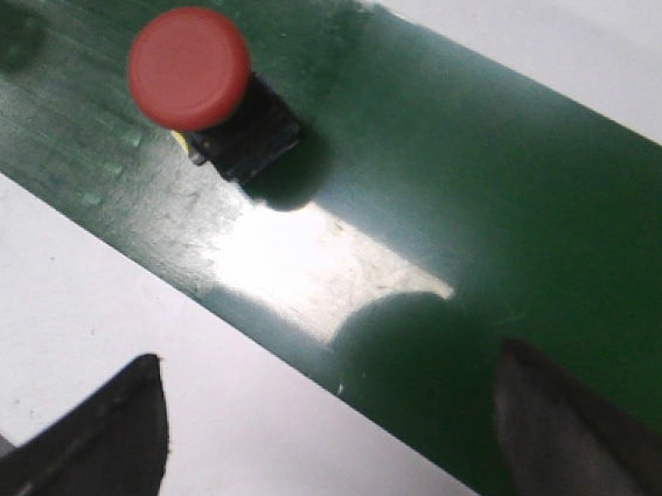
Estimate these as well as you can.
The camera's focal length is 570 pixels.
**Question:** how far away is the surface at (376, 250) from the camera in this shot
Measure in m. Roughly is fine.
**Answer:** 0.23 m

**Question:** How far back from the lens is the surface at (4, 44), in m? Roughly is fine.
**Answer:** 0.27 m

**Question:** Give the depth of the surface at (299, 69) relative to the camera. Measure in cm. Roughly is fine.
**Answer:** 25 cm

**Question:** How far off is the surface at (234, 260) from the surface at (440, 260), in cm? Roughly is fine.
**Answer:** 9 cm

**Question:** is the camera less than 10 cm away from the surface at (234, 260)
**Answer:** no

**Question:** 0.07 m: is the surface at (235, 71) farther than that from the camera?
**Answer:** yes

